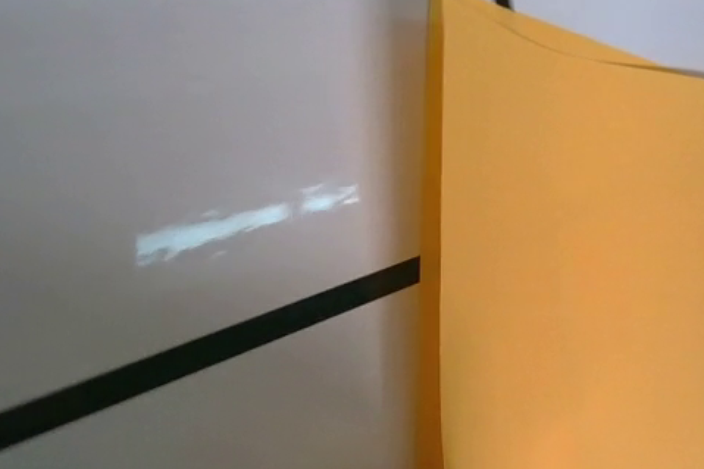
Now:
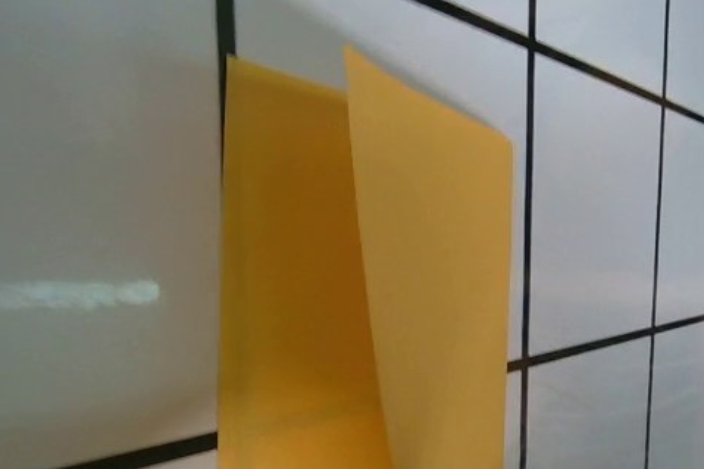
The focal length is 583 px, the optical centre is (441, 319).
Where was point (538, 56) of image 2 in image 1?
out of view
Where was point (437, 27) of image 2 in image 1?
out of view
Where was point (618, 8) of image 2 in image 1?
out of view
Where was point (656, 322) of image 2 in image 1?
out of view
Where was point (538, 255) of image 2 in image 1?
[531, 11]
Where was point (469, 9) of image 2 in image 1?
out of view
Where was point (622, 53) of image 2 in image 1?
out of view
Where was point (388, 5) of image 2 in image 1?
out of view
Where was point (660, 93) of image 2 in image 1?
out of view
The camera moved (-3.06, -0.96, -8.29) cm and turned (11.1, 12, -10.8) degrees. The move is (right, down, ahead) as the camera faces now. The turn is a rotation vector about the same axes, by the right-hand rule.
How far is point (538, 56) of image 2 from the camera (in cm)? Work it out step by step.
In image 1: out of view, so can't triangulate
Depth by eye ≈ 18.2 cm
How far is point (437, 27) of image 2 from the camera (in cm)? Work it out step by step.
In image 1: out of view, so can't triangulate
Depth by eye ≈ 14.9 cm
